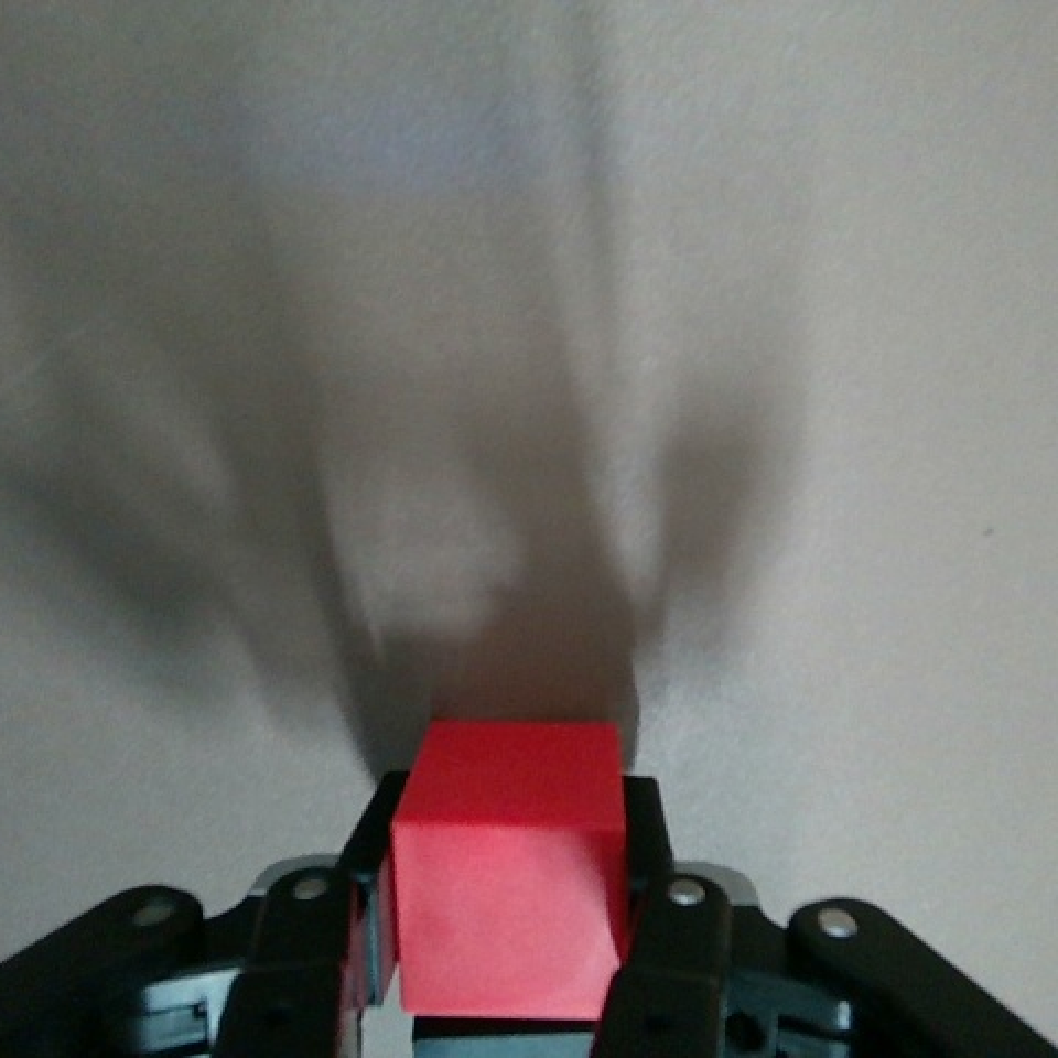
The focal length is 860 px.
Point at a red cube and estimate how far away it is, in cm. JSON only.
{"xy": [508, 825], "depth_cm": 12.5}
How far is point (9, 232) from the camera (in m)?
0.13
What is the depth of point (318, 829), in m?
0.17
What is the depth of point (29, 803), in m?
0.17
